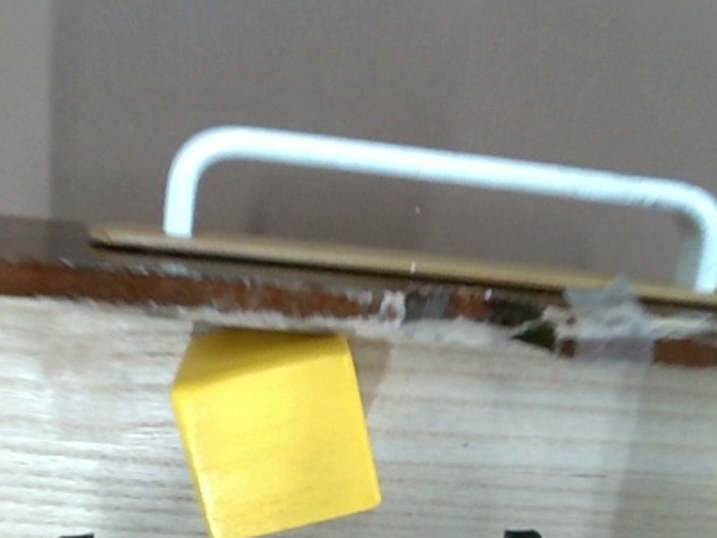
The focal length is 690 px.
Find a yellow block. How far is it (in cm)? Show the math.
Position in the image: (279, 433)
Edges: (182, 445), (361, 404)
Span in pixels = √((361 − 182)² + (445 − 404)²) = 184 px
Physical span ≈ 4.9 cm
Distance = focal length × physical span ÷ span in pixels = 690 × 4.9 ÷ 184 = 18.4 cm
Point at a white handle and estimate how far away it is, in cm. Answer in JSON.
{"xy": [451, 168], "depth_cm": 19.2}
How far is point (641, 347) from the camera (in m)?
0.172
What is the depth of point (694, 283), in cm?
20.5
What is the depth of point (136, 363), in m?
0.227
